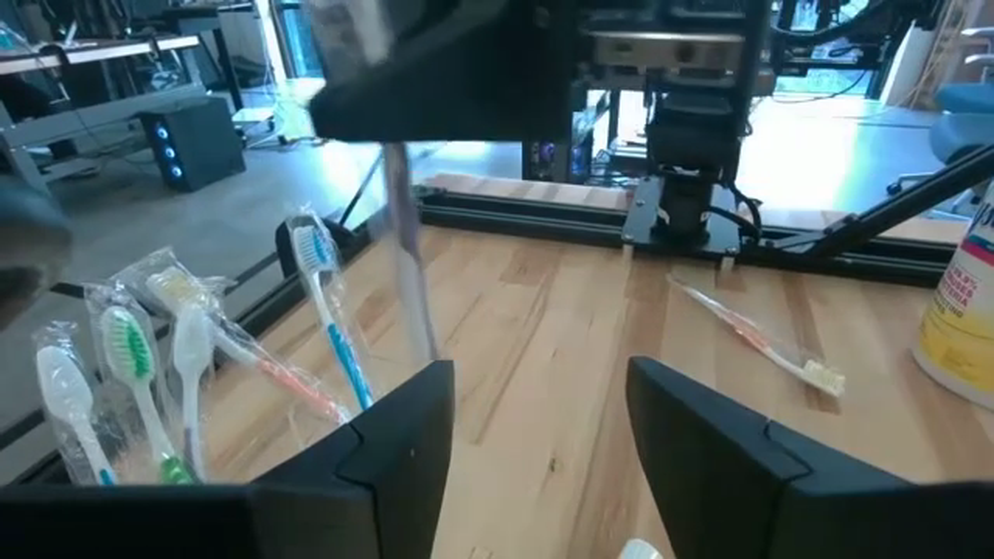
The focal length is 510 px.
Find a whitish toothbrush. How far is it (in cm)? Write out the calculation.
Location: (194, 328)
Opposite edges: (193, 305), (193, 466)
Size in the image = 466 − 305 = 161 px
Physical size ≈ 7.0 cm
Distance = focal length × physical size / size in the image = 510 × 7.0 / 161 = 22.2 cm
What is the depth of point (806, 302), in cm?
49.1
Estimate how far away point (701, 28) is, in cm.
14.8
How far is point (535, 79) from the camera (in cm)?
15.9
